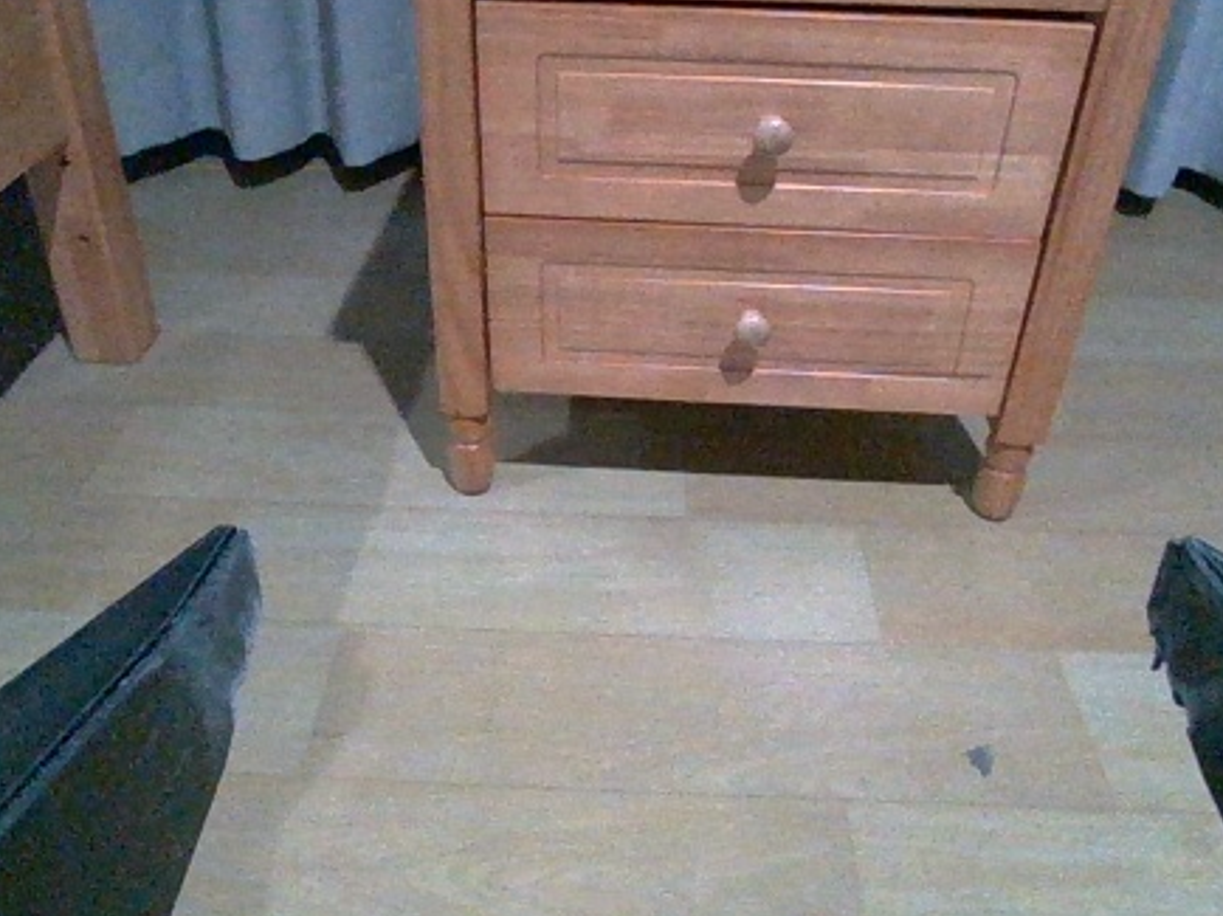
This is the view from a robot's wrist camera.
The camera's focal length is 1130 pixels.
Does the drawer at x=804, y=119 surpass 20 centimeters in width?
no
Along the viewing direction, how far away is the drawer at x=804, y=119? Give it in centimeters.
I'd say 68.5 centimeters.
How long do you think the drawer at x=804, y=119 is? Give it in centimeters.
Approximately 35.7 centimeters.
